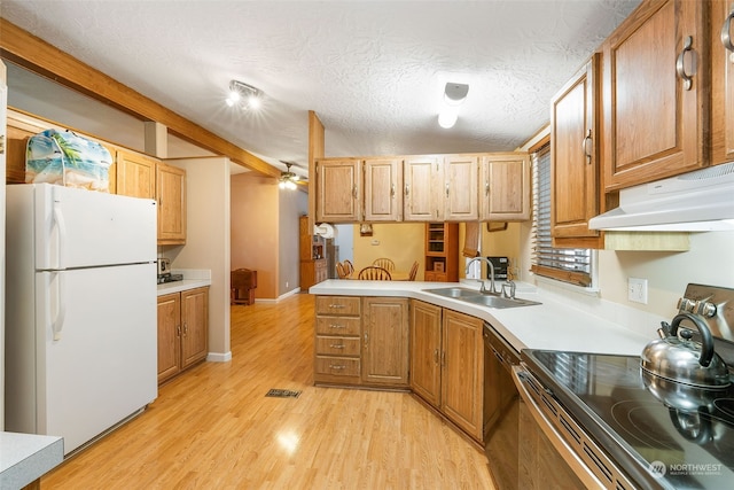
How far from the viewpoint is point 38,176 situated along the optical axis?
6.38 ft

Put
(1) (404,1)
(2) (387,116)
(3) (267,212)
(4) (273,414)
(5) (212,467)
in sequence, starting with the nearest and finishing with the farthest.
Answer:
(1) (404,1) → (5) (212,467) → (4) (273,414) → (2) (387,116) → (3) (267,212)

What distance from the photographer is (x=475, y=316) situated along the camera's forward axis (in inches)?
81.5

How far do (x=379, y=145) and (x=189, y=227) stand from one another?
239 centimetres

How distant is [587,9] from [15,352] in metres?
3.47

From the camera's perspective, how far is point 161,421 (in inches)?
93.3

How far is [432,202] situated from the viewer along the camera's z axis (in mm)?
3113

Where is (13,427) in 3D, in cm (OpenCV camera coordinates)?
(-194, 100, 177)

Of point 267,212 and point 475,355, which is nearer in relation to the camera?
point 475,355

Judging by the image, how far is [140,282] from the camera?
2371 millimetres

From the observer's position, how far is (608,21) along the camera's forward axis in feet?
5.31

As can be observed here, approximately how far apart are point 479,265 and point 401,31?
7.59ft

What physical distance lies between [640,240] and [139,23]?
2.72 meters

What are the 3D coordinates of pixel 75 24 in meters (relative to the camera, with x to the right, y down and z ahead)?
(-1.62, -1.22, 1.79)

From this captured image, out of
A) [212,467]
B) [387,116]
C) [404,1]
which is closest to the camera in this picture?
[404,1]

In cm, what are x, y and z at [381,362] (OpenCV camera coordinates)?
(13, 104, 285)

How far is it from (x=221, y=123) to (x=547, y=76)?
9.59 ft

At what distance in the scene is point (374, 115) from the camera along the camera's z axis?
295cm

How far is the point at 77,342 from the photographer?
190 centimetres

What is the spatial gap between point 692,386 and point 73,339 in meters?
2.87

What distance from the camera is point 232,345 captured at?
13.6 ft

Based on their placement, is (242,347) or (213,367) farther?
(242,347)

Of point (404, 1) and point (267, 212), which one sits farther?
point (267, 212)
